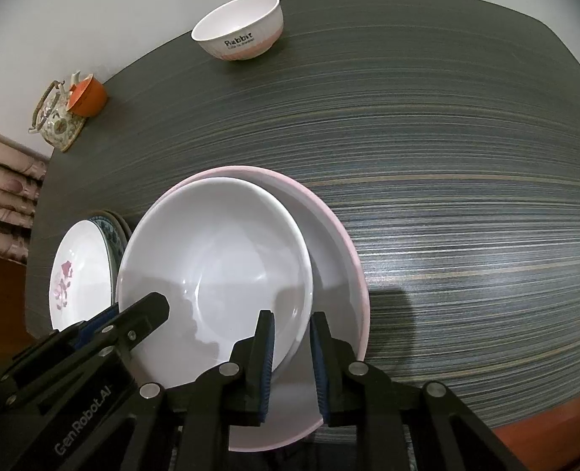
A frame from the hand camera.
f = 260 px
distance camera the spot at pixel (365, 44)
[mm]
225 mm
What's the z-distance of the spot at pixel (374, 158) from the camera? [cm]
18.8 cm
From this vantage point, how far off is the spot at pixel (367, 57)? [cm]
21.8 cm
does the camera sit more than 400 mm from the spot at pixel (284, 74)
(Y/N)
N
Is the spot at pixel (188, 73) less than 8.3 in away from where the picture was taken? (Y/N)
N
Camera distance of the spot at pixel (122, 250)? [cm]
21.0 cm
